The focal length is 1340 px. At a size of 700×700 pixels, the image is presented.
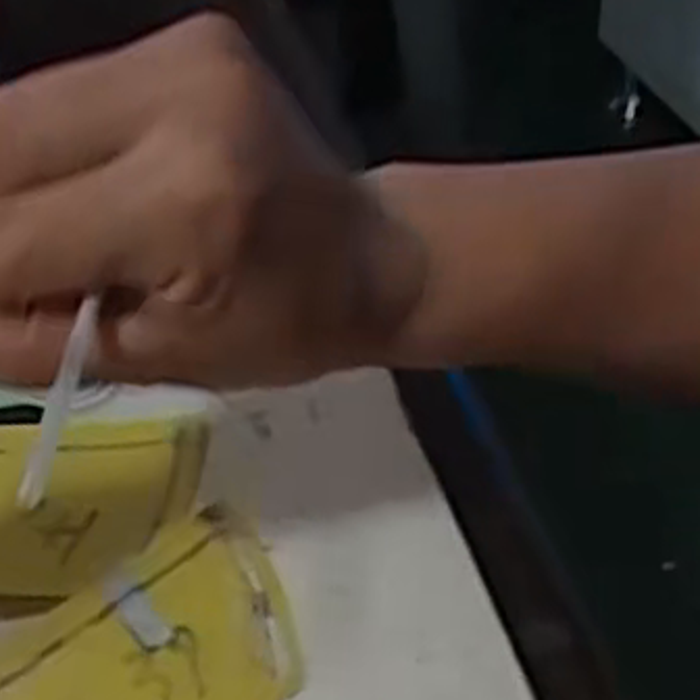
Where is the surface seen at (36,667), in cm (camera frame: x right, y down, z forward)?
(-8.9, 9.0, 37.1)

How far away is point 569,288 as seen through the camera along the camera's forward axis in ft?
1.180

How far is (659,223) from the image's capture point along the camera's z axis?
14.48 inches

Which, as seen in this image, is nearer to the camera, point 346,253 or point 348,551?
point 346,253

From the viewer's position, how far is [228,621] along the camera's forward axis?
14.91 inches

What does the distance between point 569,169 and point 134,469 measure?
16.2cm

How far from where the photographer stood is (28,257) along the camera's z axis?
10.83 inches

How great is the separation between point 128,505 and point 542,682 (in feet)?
0.440

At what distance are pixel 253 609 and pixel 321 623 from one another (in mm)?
21

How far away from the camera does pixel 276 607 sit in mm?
381

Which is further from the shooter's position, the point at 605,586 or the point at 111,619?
the point at 605,586

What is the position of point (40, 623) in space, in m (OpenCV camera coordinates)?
(-0.090, 0.079, 0.380)

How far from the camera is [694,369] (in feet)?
1.225

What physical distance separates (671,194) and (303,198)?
12.5cm

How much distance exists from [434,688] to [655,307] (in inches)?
4.68

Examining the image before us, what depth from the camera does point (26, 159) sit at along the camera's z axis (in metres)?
0.283

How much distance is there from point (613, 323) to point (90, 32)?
345 mm

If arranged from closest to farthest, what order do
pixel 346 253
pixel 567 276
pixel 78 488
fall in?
1. pixel 346 253
2. pixel 567 276
3. pixel 78 488

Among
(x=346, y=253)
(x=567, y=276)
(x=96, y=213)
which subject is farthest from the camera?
(x=567, y=276)

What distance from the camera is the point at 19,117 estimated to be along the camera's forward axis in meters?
0.287

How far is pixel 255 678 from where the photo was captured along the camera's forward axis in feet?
1.204

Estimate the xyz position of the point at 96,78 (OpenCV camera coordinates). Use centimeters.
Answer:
(-5.6, -6.0, 29.6)
